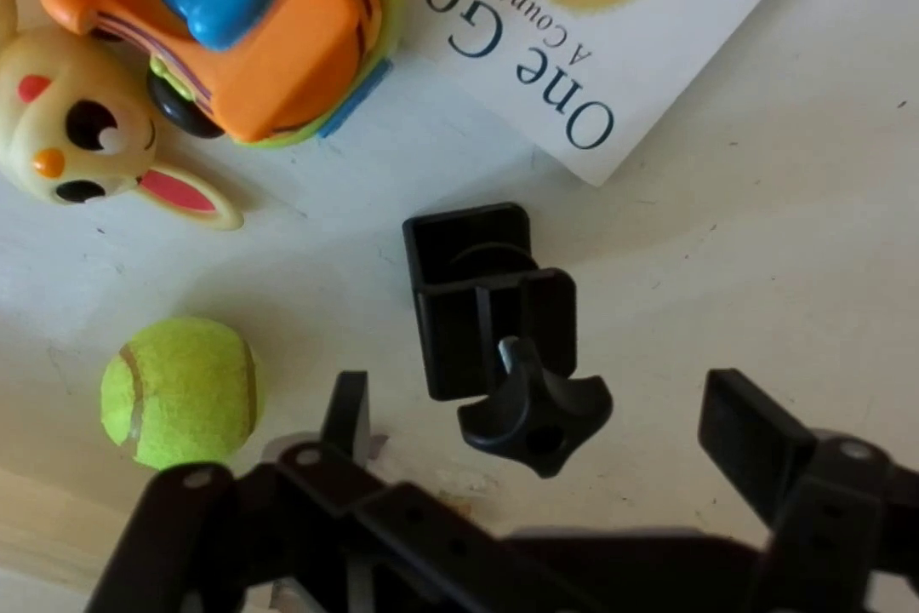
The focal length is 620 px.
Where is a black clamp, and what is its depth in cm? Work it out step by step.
Pixel: (499, 316)
Edges: (424, 365), (575, 317)
Apparent size = √((575 - 424)² + (365 - 317)²) = 158 px
Actual size ≈ 5.4 cm
Distance = focal length · actual size / apparent size = 620 · 5.4 / 158 = 21.2 cm
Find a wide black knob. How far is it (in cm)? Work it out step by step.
Pixel: (537, 412)
Edges: (510, 459), (554, 374)
Apparent size = √((554 - 510)² + (459 - 374)²) = 96 px
Actual size ≈ 2.6 cm
Distance = focal length · actual size / apparent size = 620 · 2.6 / 96 = 16.8 cm
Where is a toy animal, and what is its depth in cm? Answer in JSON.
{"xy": [73, 123], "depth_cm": 18.9}
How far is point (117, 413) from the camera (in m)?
0.230
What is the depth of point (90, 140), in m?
0.193
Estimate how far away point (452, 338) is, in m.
0.211
